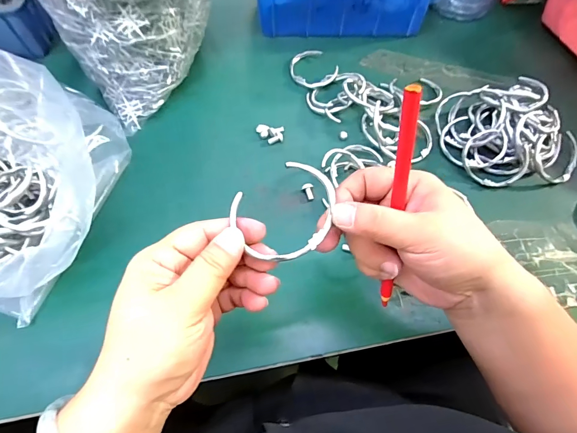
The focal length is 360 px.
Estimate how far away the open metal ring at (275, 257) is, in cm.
22.1
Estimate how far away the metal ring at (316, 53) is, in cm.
45.9
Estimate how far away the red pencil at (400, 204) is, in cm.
22.8
